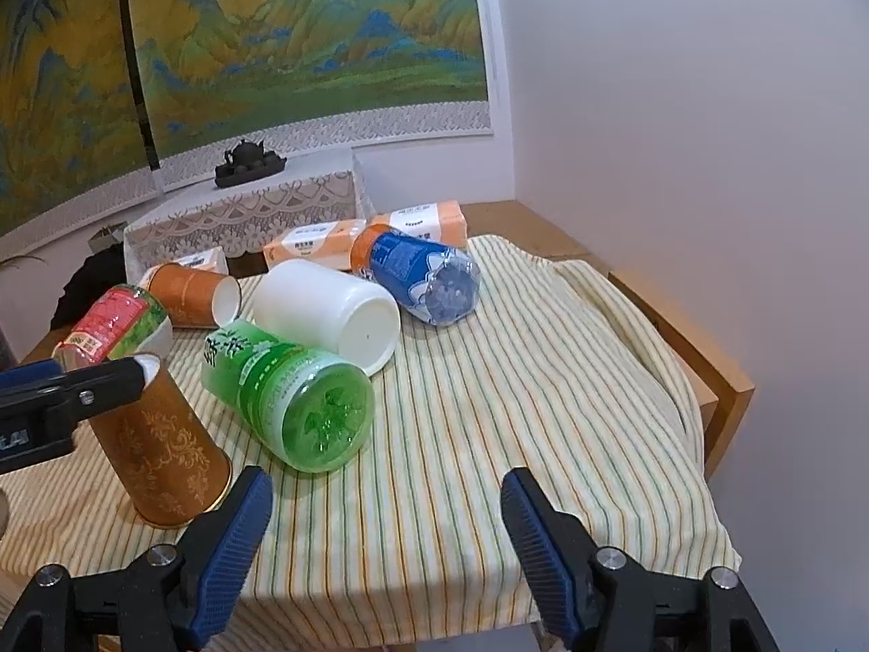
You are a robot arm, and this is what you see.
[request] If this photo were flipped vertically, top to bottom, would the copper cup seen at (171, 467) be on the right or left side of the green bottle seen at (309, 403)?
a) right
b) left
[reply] b
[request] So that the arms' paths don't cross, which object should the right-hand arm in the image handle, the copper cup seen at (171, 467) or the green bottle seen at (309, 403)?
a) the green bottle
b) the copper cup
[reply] a
